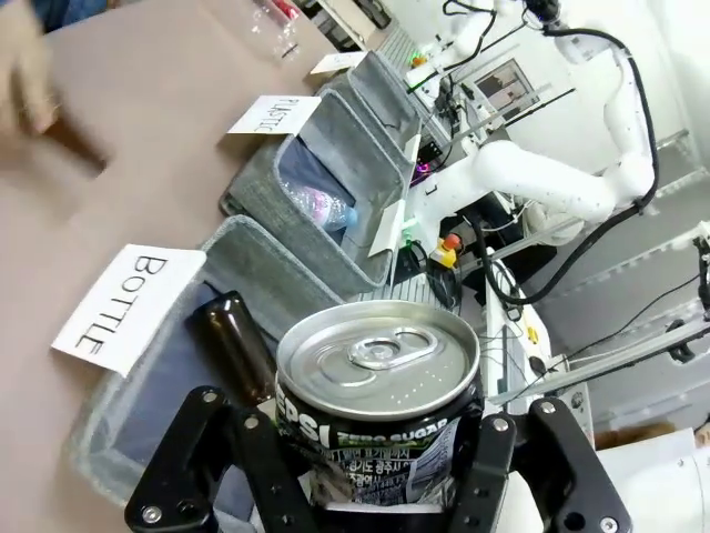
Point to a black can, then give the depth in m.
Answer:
(377, 358), 0.110 m

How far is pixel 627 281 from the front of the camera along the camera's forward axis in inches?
101.90

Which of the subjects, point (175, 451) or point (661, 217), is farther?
point (661, 217)

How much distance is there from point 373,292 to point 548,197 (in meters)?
0.555

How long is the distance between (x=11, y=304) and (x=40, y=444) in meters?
0.120

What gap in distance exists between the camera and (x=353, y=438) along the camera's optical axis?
0.092m

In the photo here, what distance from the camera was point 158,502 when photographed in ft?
0.247

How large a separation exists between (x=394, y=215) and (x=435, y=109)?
1583 mm

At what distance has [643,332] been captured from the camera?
7.528 ft

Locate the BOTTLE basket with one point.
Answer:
(239,272)

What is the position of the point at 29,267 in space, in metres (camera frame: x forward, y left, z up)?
(0.275, 0.291, 0.005)

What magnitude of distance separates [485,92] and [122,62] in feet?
8.547

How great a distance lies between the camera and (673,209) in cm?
255.4

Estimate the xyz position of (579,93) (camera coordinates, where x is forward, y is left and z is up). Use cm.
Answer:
(265.0, -179.6, 142.9)

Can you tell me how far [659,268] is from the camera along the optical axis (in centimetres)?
242.4

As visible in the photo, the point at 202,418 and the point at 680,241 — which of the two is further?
the point at 680,241

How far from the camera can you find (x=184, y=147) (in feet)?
1.537

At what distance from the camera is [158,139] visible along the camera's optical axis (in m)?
0.439

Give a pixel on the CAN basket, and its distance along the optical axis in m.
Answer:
(377, 83), 0.917 m

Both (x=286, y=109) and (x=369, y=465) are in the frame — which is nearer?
(x=369, y=465)
